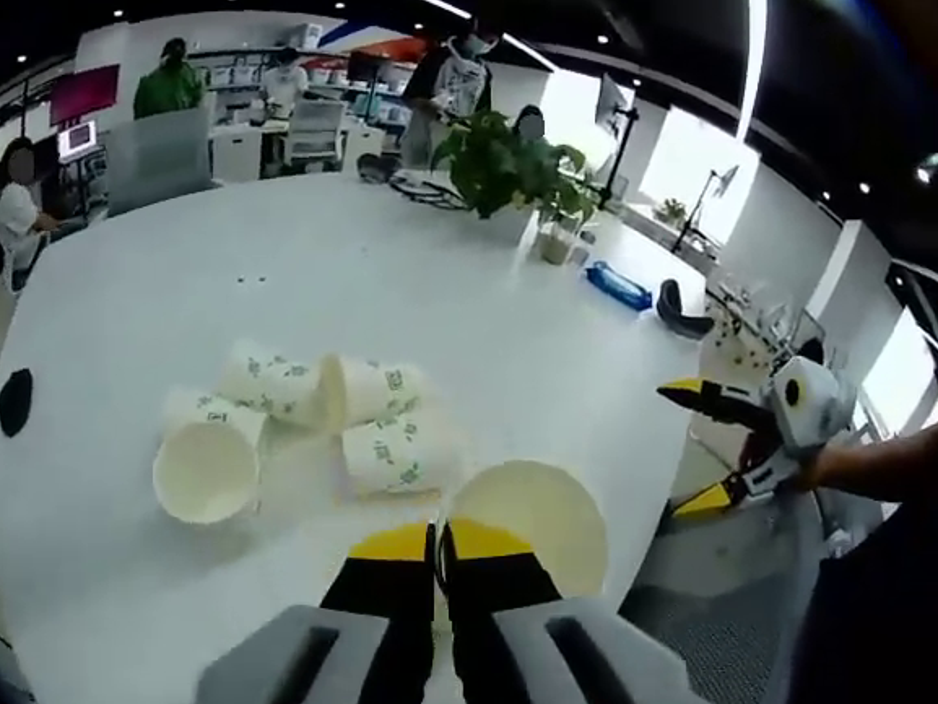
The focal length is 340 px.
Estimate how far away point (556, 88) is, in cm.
416.9
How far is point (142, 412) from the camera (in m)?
0.256
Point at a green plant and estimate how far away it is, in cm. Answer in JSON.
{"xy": [499, 169], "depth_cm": 61.3}
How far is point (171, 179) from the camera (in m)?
0.913
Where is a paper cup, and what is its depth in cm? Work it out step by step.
Location: (363, 392)
Opposite edges: (322, 394), (421, 394)
Span in pixels = 421 − 322 = 99 px
Physical span ≈ 8.7 cm
Distance = focal length × physical span / span in pixels = 340 × 8.7 / 99 = 29.9 cm
